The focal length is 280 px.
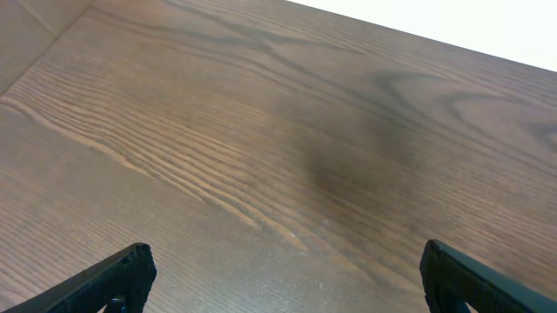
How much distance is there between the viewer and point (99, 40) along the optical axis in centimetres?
46.0

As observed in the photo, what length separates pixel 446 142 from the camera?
347mm

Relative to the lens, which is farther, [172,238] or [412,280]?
[172,238]

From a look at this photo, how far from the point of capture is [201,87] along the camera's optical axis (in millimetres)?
407

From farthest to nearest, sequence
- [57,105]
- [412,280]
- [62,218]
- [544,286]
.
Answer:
[57,105], [62,218], [544,286], [412,280]

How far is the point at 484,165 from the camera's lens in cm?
33.2

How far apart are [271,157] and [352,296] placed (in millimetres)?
179

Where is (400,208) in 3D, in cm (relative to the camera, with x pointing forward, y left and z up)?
(32.0, -13.6, -5.8)

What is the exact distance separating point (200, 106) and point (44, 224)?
0.788 feet

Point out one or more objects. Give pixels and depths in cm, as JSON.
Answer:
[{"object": "white wall", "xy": [487, 27], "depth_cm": 35.9}]

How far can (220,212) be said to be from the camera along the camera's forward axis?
33.3cm

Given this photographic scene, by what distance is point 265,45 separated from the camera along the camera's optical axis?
42.9 centimetres

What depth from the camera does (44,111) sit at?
1.347 feet

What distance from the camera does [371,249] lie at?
1.002 feet

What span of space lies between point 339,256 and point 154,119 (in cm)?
30.0

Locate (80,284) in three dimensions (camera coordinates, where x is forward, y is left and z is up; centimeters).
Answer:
(6.4, 4.6, -2.9)

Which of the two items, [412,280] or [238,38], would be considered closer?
[412,280]

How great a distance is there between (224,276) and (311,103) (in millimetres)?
238
